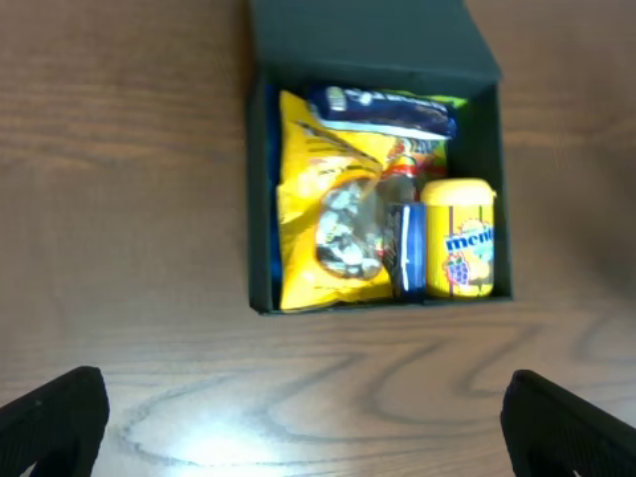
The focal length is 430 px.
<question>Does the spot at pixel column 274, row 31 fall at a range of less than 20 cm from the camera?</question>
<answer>No.</answer>
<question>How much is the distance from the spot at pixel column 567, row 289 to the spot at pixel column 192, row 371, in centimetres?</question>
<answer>Approx. 37.8 cm.</answer>
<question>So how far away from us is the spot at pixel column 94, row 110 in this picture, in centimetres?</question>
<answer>Approx. 34.2 cm.</answer>
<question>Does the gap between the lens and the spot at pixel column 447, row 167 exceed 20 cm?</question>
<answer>Yes.</answer>
